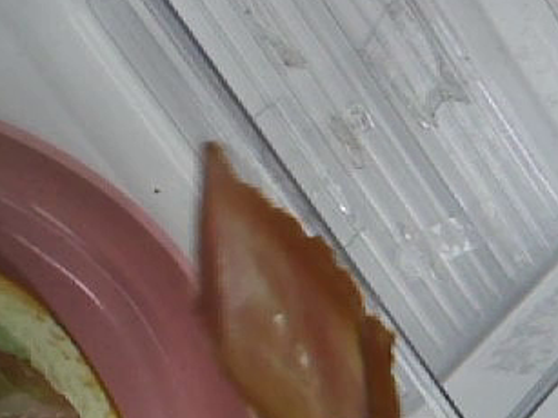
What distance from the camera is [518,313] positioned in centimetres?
32.9

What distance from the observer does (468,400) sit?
291mm

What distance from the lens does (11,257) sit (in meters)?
0.25

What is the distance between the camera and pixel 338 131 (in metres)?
0.32

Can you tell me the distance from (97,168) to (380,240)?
100mm

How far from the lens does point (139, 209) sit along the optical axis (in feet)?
0.81

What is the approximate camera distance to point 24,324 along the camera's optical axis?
0.24m

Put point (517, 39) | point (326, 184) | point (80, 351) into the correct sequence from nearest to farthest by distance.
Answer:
1. point (80, 351)
2. point (326, 184)
3. point (517, 39)

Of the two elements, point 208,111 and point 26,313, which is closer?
point 26,313

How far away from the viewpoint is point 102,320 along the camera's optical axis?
258mm

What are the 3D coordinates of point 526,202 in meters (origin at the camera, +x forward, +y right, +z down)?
(0.348, 0.098, -0.003)

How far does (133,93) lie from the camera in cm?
28.9

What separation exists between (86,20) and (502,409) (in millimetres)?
176

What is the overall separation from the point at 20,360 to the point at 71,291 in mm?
32

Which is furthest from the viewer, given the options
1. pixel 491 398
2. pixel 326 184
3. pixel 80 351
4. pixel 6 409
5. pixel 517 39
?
pixel 517 39

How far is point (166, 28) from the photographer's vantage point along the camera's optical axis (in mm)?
247

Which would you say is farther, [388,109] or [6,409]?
[388,109]

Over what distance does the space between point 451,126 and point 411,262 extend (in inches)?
2.29

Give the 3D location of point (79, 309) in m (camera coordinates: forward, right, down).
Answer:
(0.254, -0.055, 0.028)

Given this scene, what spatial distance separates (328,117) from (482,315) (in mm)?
93

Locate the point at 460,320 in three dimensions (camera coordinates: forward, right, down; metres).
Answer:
(0.322, 0.066, 0.041)

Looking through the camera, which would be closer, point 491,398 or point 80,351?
point 80,351

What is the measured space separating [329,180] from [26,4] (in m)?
0.11
